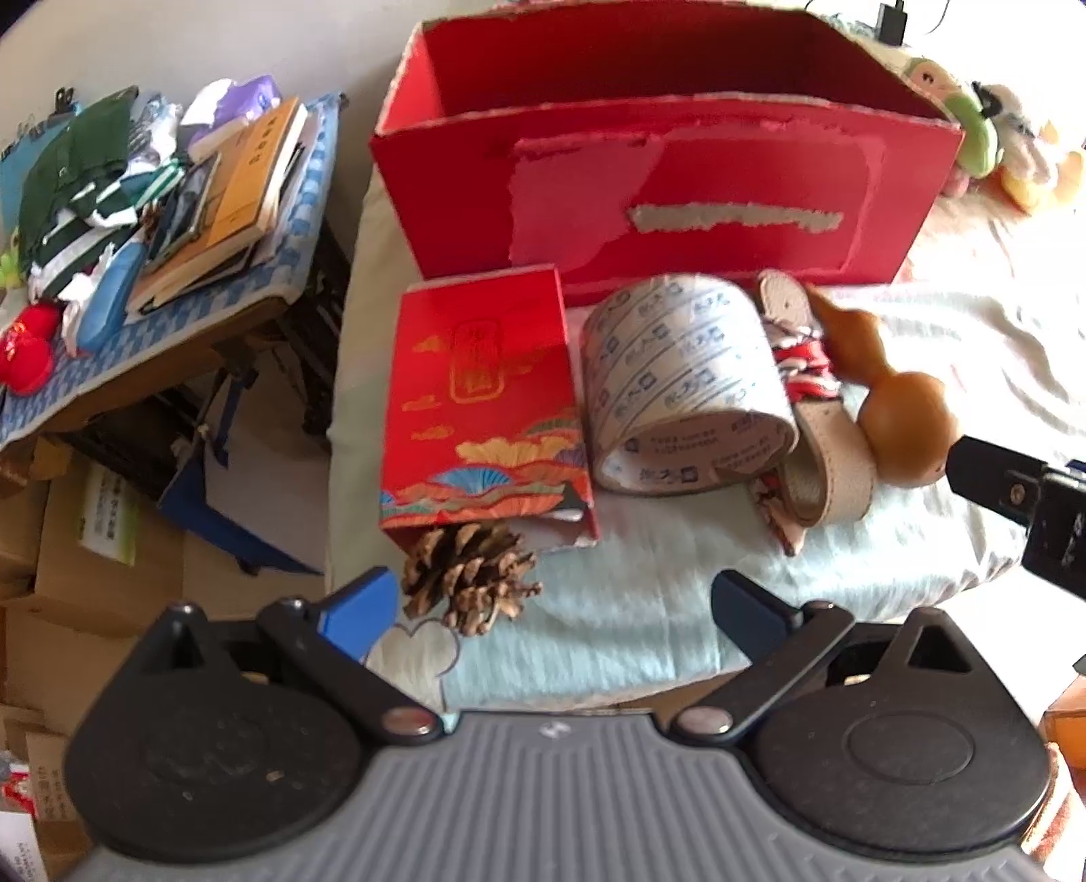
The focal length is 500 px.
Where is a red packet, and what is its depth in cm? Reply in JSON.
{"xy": [484, 401], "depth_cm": 18.1}
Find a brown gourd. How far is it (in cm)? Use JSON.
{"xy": [900, 425], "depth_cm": 16.5}
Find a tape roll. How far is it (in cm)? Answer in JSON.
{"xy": [686, 380], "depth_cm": 14.6}
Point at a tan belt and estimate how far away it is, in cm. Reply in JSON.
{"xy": [825, 462], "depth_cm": 16.8}
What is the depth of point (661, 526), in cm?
21.3
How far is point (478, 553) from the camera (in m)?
0.169
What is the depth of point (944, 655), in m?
0.066
